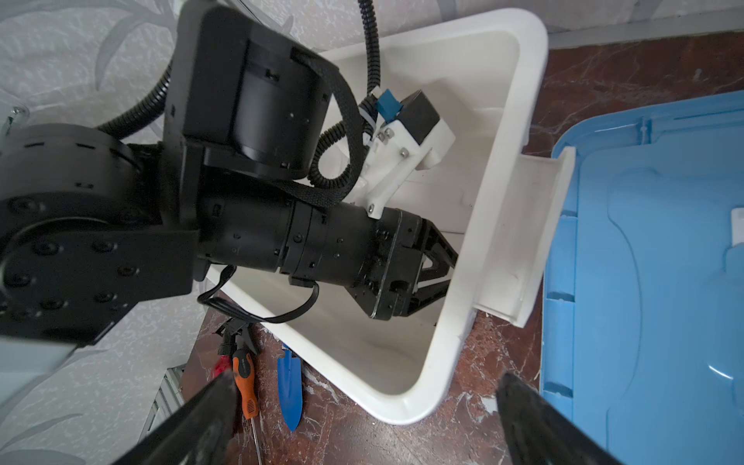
Would at least one of these be false in the camera view: 'the blue lid @ (641, 373) is right of the gripper', 'the gripper is left of the blue lid @ (641, 373)'?
No
Would telling the robot to swing its gripper leftward in the camera frame send it toward it or away from it, with respect to the blue lid @ (641, 373)?
Away from it
